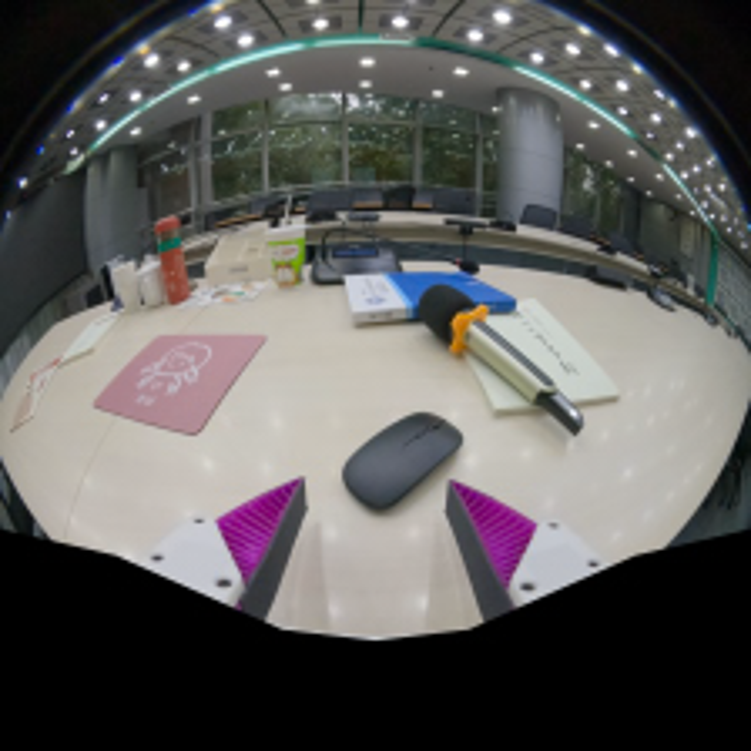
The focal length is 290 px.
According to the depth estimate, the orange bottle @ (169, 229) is 49.7 cm from the camera.
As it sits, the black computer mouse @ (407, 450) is 2.3 cm tall.
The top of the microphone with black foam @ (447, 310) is 7.2 cm above the table.
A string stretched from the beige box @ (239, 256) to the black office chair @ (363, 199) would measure 402.8 cm.
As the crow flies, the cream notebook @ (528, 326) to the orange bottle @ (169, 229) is 79.3 cm.
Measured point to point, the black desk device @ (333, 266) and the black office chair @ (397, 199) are 245.3 cm apart.
